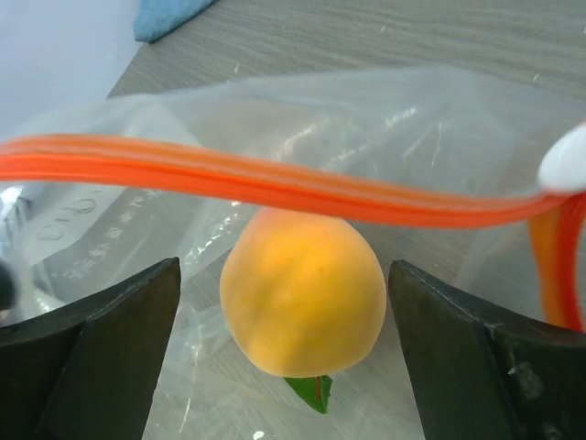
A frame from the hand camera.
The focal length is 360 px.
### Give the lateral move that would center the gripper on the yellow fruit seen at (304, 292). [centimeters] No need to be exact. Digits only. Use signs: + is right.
1

